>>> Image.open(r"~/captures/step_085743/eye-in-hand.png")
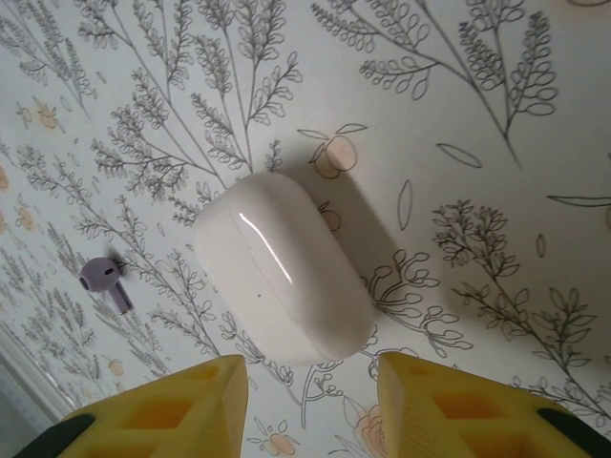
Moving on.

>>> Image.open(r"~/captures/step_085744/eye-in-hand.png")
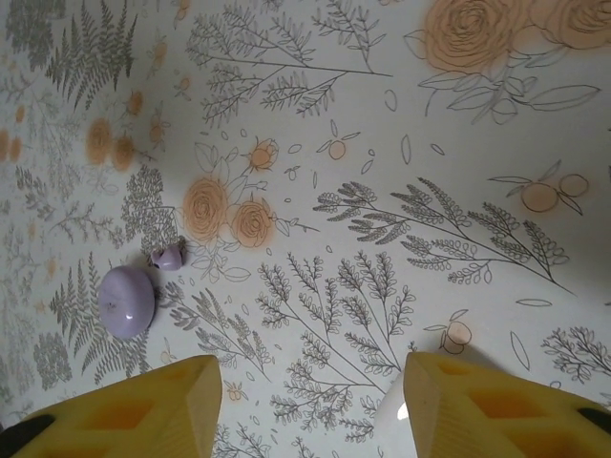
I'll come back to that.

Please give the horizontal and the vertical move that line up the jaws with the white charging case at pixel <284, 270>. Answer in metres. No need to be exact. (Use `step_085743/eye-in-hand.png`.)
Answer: Left 0.01 m, up 0.02 m
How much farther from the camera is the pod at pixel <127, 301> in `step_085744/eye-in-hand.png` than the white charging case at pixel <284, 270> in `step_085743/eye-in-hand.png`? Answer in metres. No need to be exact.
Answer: 0.14 m
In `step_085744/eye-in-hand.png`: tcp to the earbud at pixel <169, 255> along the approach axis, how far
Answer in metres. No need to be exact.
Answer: 0.14 m
